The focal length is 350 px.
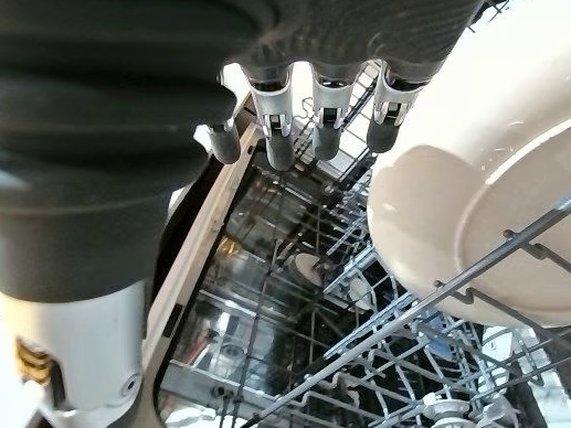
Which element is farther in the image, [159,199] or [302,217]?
[302,217]

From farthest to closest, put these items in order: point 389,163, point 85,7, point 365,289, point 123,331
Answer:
point 365,289 → point 389,163 → point 123,331 → point 85,7

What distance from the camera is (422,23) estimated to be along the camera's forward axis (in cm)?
8.1

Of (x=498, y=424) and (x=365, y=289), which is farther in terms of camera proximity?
(x=365, y=289)

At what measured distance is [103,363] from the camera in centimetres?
6.9

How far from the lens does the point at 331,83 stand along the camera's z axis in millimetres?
148

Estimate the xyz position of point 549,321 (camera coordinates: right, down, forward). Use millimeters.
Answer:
(158, 65, 205)

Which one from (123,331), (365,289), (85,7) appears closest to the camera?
(85,7)

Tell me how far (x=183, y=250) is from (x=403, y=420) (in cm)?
23.0

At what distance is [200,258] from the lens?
0.33m

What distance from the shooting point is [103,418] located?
0.08 metres

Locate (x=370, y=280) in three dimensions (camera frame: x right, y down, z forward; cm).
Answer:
(11.8, 9.3, 47.3)

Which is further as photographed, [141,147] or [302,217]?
[302,217]

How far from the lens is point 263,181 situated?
60.2 centimetres

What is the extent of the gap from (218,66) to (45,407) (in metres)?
0.08

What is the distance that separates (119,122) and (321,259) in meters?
0.44

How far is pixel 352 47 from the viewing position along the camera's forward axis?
0.09 metres

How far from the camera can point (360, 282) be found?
1.549 ft

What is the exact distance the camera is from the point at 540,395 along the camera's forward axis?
1.255ft

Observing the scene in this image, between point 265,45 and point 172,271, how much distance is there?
237mm

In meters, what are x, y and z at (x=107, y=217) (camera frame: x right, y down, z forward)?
(-0.028, 0.001, 0.055)

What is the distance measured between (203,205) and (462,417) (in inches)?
11.53
